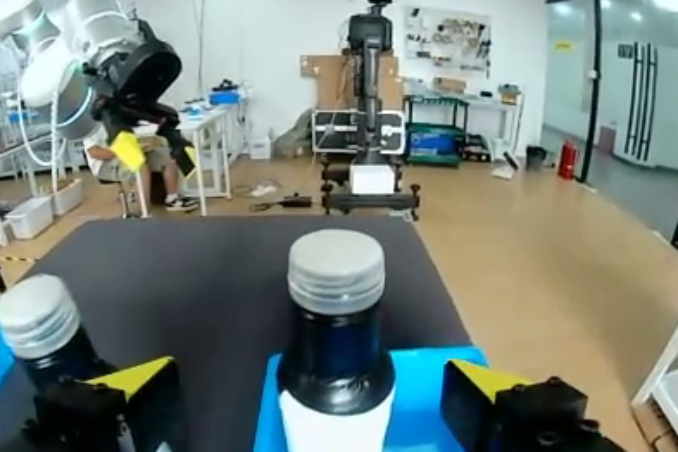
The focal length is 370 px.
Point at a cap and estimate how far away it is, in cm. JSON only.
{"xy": [337, 264], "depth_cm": 14.1}
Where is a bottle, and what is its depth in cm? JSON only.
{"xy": [337, 364], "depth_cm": 15.3}
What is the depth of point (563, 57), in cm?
339.7
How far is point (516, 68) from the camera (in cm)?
381.5
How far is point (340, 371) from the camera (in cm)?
15.5
